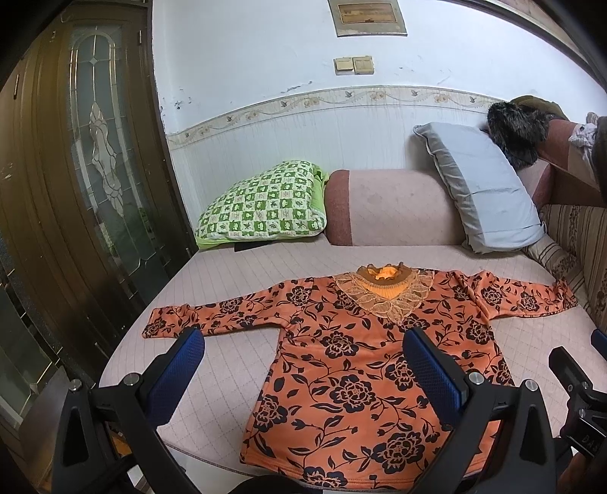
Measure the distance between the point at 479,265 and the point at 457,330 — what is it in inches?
12.90

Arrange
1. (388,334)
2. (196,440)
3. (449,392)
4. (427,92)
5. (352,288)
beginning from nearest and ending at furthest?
1. (449,392)
2. (196,440)
3. (388,334)
4. (352,288)
5. (427,92)

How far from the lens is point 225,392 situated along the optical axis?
395 millimetres

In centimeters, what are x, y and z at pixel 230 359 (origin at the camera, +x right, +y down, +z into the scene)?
(-16.0, 22.1, 46.9)

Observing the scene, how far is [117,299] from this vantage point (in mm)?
865

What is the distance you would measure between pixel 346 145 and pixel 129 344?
119.1 cm

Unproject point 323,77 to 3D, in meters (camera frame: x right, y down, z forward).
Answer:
(0.099, -0.862, 0.862)

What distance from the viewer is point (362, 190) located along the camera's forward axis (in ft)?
2.803

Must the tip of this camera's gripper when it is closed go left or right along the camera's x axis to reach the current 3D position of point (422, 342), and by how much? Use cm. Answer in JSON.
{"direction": "right", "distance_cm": 5.5}

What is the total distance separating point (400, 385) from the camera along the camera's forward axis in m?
0.352

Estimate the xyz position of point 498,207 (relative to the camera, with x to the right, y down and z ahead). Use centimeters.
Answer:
(68.1, -18.0, 58.3)

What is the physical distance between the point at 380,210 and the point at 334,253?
0.237 metres

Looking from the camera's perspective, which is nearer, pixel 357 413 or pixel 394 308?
pixel 357 413

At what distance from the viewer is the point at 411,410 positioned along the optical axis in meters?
0.303

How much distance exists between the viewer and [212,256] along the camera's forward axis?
2.965ft

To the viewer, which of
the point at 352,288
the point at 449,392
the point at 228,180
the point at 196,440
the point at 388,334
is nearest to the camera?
the point at 449,392

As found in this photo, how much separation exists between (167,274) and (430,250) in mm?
1333

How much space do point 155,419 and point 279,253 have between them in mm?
795

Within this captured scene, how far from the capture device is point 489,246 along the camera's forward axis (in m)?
0.584

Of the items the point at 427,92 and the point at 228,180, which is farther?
the point at 228,180

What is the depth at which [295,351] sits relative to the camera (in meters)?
0.462

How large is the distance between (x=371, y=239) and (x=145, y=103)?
1411mm

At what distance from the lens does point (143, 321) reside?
2.012 ft

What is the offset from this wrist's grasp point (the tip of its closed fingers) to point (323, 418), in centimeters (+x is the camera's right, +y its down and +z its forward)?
(3.5, 22.7, 19.1)

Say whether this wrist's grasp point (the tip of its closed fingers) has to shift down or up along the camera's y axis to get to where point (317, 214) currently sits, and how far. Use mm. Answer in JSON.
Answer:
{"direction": "up", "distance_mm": 200}

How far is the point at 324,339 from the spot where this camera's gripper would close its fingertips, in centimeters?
38.2
